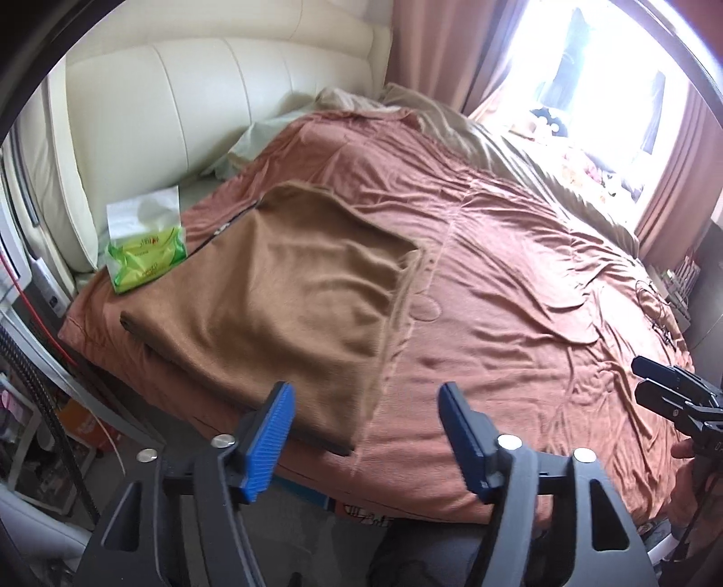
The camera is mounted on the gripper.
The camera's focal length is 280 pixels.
camera depth of pixel 447,146 = 866 mm
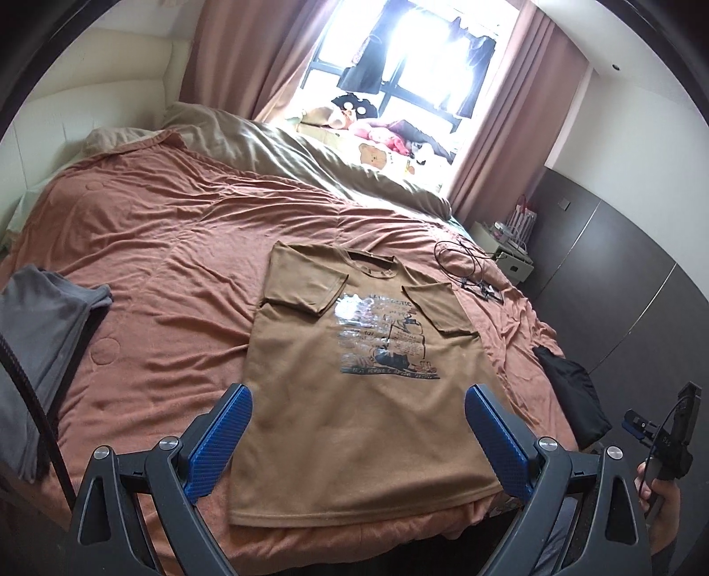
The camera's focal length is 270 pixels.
camera depth of pixel 208,312 = 423 mm
